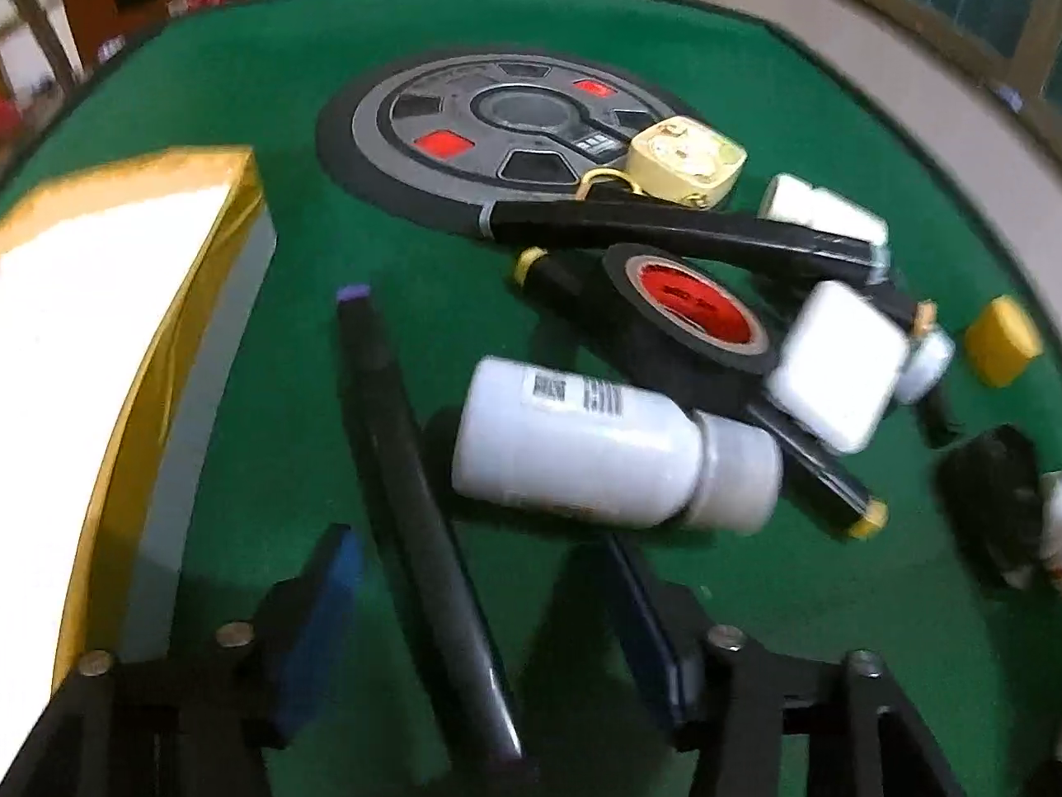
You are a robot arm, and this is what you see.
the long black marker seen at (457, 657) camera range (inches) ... 4.1
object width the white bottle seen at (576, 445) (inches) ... 1.3
